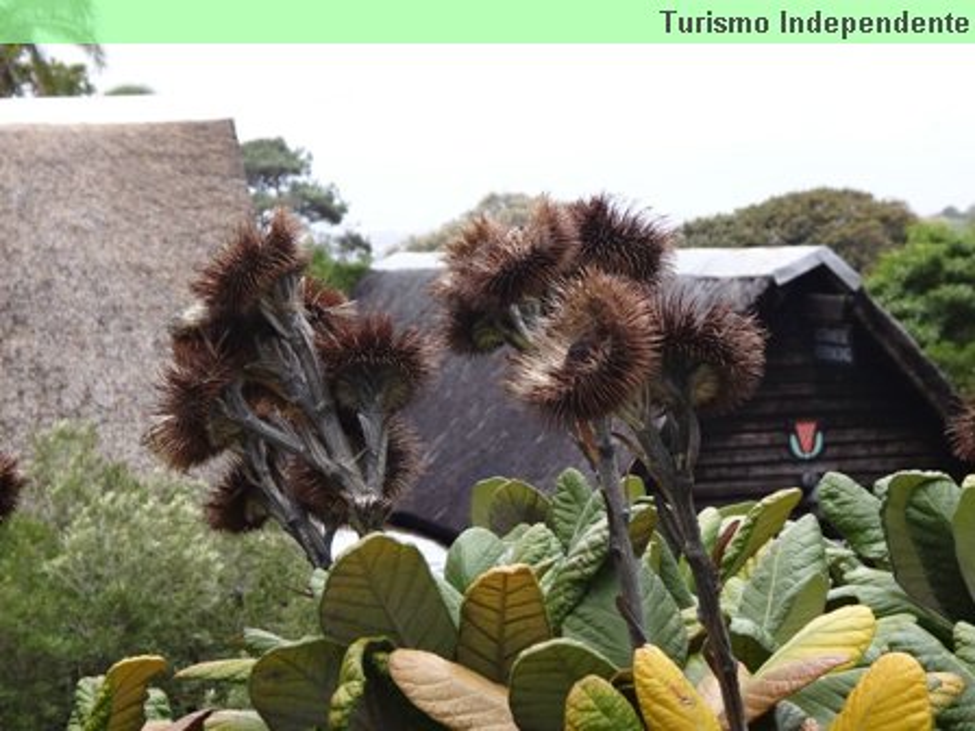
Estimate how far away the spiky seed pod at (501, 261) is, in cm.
244.7
